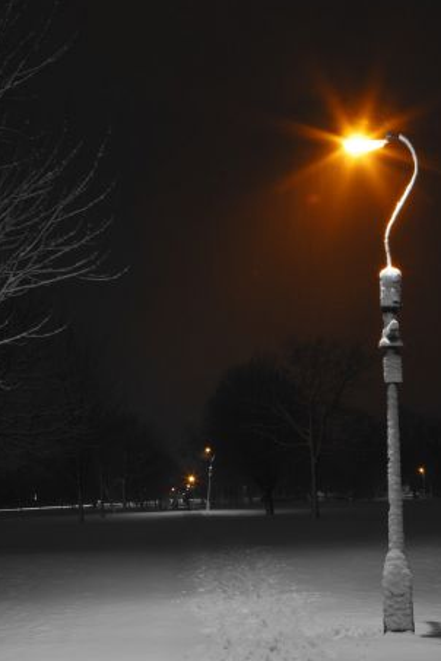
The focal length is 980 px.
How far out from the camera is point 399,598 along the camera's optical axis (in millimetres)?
12514

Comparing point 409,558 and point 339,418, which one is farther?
point 339,418

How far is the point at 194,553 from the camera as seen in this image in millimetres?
29334

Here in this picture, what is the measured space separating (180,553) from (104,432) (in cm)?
4352

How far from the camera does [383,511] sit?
217ft

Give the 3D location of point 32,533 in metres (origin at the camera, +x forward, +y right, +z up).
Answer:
(47.86, -9.23, -9.99)

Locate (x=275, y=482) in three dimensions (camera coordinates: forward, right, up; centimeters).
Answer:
(6891, 385, -1069)

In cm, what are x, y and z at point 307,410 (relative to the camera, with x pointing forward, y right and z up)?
(5696, 504, -467)

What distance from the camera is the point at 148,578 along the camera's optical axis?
21.1 meters

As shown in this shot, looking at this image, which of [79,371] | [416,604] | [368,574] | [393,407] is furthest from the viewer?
[79,371]

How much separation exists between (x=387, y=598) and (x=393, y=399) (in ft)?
8.41

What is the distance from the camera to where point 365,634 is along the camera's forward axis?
1248 cm

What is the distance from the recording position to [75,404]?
37365mm

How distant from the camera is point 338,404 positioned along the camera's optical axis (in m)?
55.9

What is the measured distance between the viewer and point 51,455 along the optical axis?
134 ft

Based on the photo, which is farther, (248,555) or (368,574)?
(248,555)

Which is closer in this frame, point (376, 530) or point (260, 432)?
point (376, 530)

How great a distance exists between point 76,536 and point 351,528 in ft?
39.7

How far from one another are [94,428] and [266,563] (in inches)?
1111

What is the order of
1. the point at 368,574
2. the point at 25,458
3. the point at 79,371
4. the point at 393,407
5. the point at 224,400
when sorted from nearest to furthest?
the point at 393,407 < the point at 368,574 < the point at 25,458 < the point at 79,371 < the point at 224,400

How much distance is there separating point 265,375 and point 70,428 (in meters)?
35.9

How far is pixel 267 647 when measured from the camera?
1141cm

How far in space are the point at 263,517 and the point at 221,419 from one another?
34.9 feet
